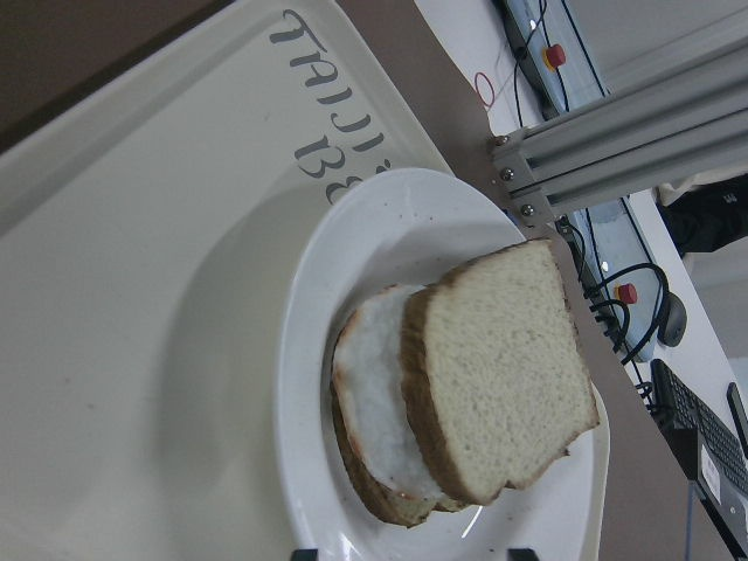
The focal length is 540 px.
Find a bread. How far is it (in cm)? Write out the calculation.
Location: (497, 386)
Edges: (460, 266), (524, 486)
Size in pixels = √((524 − 460)² + (486 − 266)²) = 229 px
True size ≈ 9.4 cm
Depth = focal length × true size ÷ size in pixels = 540 × 9.4 ÷ 229 = 22.2 cm
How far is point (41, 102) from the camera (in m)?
0.173
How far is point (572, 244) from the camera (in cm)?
66.8
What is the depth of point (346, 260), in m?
0.231
